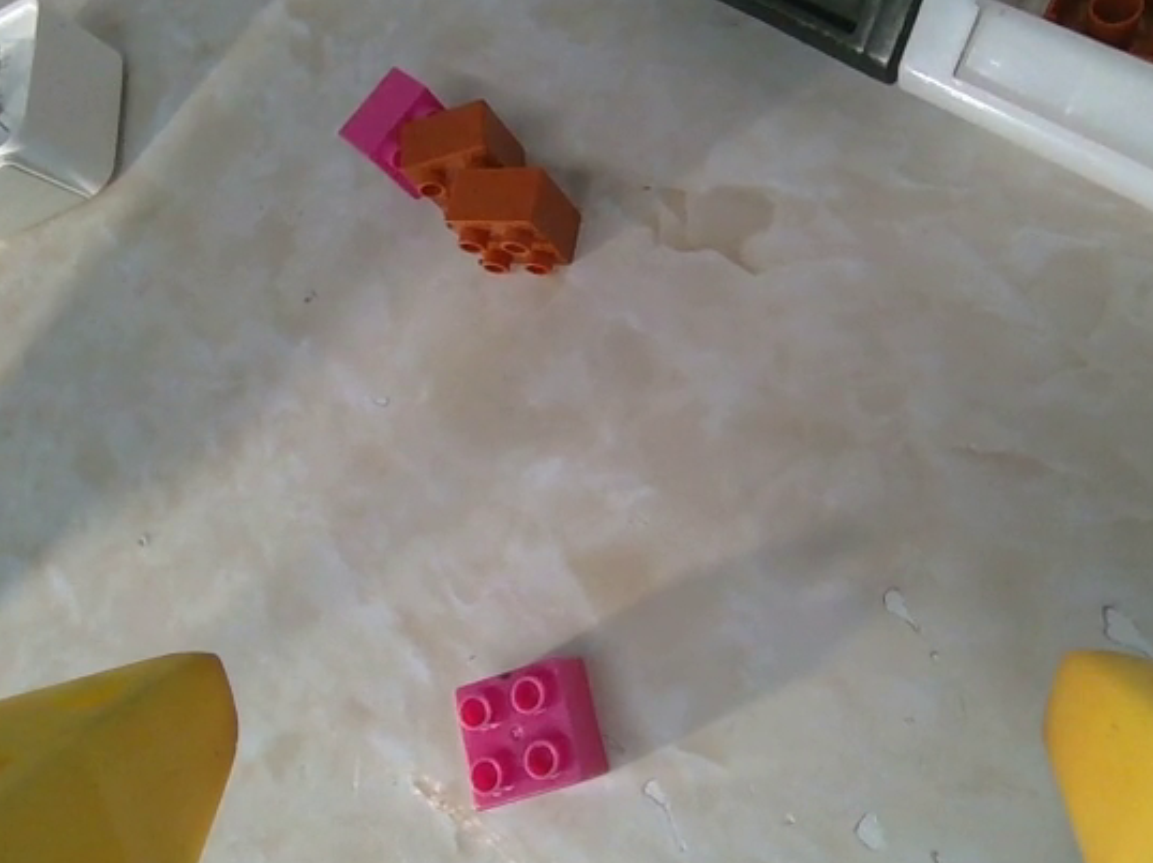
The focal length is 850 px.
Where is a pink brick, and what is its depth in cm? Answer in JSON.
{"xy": [530, 733], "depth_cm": 21.9}
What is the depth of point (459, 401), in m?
0.281
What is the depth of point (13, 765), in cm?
6.7
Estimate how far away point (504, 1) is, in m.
0.331
